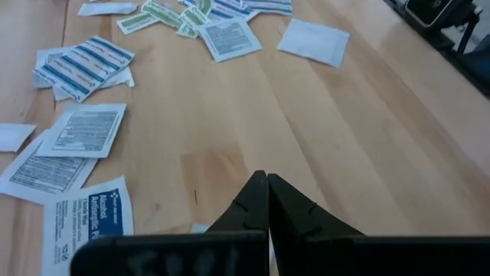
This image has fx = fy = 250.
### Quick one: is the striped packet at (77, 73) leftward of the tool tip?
yes

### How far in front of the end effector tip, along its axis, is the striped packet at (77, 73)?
Still 121mm.

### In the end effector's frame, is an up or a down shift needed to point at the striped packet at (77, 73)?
It's up in the gripper's frame.

